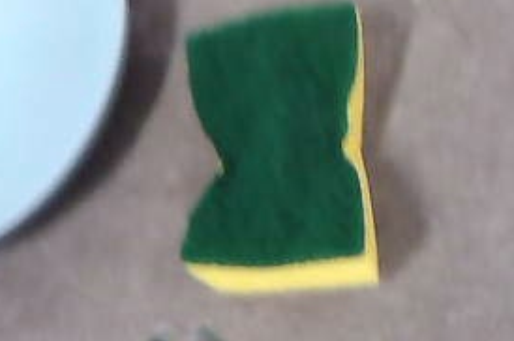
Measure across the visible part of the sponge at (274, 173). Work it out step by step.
Physical size ≈ 10.2 cm
Edges: (264, 14), (282, 289)
Size in pixels = √((282 − 264)² + (289 − 14)²) = 276 px
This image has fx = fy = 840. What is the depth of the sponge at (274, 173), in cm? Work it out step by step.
Distance = focal length × physical size ÷ size in pixels = 840 × 10.2 ÷ 276 = 31.0 cm
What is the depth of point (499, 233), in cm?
29.0
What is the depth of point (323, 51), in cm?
30.3
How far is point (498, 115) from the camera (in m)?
0.303
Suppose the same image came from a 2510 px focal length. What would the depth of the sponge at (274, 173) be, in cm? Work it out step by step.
Distance = focal length × physical size ÷ size in pixels = 2510 × 10.2 ÷ 276 = 92.8 cm
